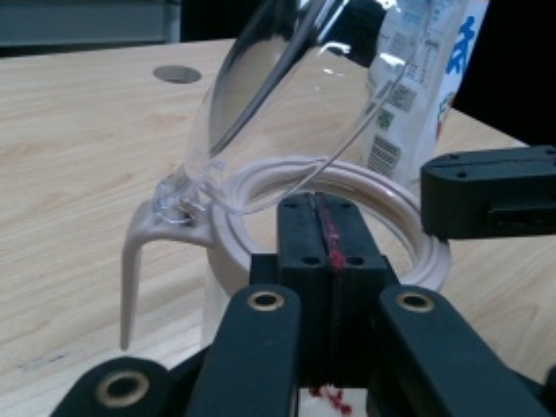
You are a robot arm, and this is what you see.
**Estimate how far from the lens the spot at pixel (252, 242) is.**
Close to 0.119m.

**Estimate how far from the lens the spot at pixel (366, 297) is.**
Close to 0.078m.

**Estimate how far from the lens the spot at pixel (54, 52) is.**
Close to 1.543m.

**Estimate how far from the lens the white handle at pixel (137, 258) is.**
Close to 0.148m.

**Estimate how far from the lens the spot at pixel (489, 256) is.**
Close to 0.299m.

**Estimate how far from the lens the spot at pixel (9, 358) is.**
Close to 0.186m.

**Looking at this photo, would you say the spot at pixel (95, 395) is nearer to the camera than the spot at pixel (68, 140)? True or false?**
true

